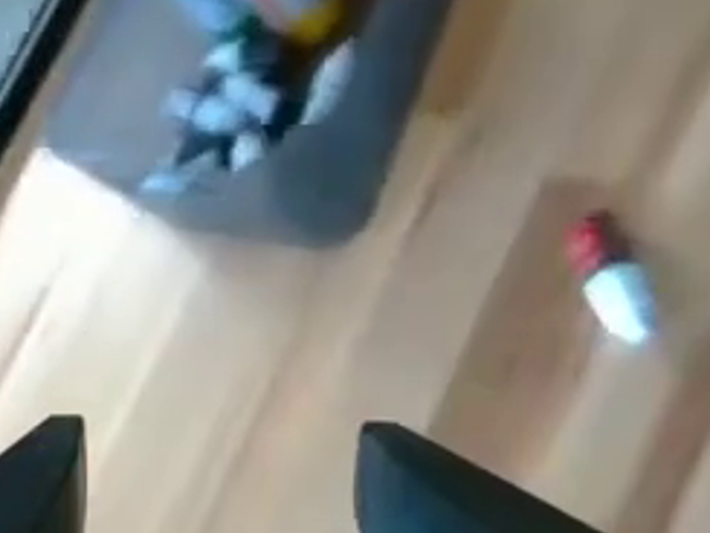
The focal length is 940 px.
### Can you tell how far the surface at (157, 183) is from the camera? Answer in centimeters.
About 41.1cm

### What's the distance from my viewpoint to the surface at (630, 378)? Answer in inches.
About 13.6in

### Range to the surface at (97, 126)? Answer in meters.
About 0.439m

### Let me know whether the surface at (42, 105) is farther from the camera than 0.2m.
Yep

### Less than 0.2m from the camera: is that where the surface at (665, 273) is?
Nope

